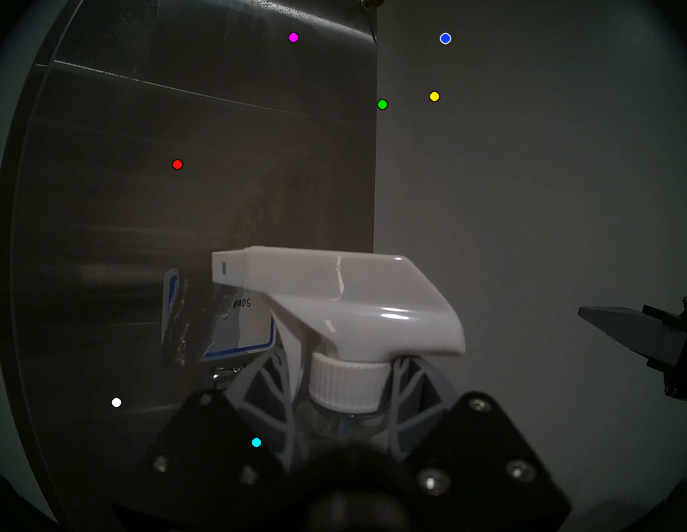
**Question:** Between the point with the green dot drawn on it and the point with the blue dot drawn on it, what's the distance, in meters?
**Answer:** That's roughly 0.27 metres.

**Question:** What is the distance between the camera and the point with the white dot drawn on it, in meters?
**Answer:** 0.13 metres.

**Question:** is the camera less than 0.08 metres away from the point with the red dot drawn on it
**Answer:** no

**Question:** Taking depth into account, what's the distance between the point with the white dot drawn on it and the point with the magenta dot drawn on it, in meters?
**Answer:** Around 0.30 metres, point to point.

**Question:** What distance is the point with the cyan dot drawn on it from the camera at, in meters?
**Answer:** Roughly 0.06 metres from the viewpoint.

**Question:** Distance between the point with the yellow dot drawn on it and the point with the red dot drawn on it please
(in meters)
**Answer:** About 0.57 metres.

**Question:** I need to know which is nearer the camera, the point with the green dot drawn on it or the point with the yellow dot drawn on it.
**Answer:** Looks like the point with the green dot drawn on it.

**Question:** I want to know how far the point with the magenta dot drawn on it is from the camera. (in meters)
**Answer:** Maybe 0.22 metres.

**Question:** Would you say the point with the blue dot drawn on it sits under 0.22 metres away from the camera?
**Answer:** no

